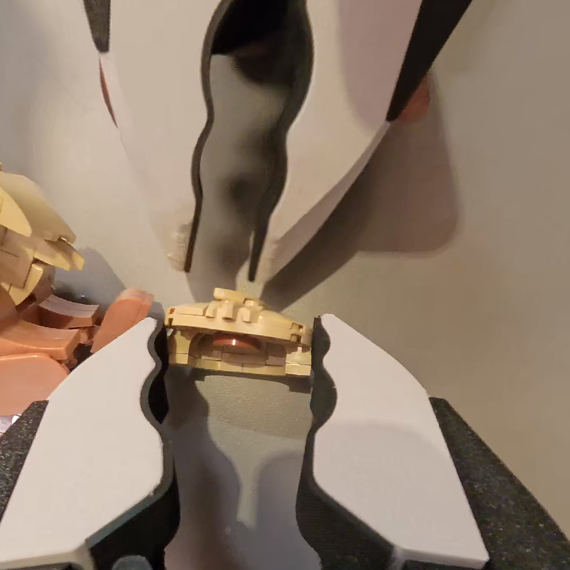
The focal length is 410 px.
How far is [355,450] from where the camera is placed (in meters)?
0.077

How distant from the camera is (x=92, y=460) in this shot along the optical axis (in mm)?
69

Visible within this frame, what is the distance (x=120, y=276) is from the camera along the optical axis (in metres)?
0.158

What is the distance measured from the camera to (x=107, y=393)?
0.086 meters

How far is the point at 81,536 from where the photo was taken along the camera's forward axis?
0.179 feet

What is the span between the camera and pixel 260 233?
0.120 m

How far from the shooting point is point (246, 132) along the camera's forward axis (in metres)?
0.177

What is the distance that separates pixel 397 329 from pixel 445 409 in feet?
0.224

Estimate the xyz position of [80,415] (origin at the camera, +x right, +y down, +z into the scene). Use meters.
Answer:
(-0.044, 0.028, 0.079)

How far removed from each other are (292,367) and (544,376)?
9.6 cm

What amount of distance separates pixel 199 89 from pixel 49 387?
82 millimetres

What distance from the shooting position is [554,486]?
144 millimetres

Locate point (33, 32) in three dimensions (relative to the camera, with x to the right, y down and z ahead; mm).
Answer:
(-111, -108, 186)

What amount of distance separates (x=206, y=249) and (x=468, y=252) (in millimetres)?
100

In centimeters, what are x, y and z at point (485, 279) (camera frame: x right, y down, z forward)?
(7.3, 0.0, 16.4)

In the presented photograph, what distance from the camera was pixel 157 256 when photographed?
161mm
